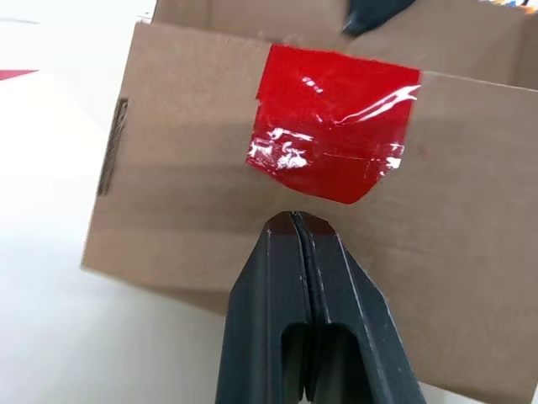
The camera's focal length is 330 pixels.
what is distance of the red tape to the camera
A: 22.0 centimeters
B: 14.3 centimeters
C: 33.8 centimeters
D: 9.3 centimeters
D
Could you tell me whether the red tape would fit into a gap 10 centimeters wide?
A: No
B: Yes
B
